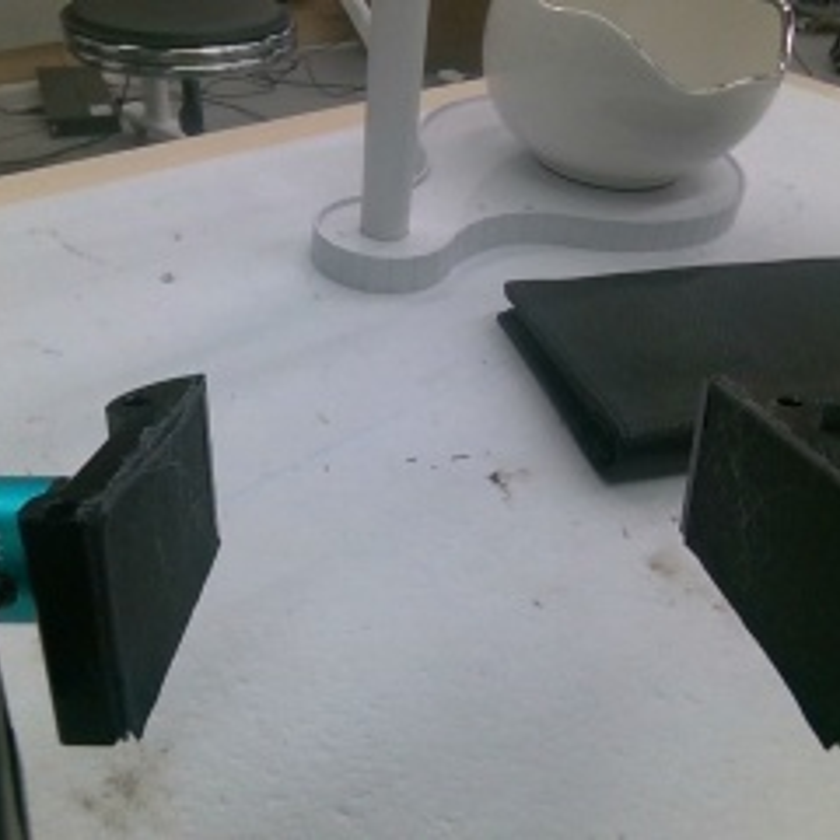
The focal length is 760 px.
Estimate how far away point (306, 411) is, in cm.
24.1
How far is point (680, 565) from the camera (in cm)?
20.5
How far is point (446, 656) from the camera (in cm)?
17.7
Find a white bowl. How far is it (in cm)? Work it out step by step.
Position in the image: (635, 82)
Edge pixels: (491, 94), (775, 94)
Size in pixels = 775 - 491 = 284 px
True size ≈ 12.0 cm
Distance = focal length · true size / size in pixels = 760 · 12.0 / 284 = 32.1 cm
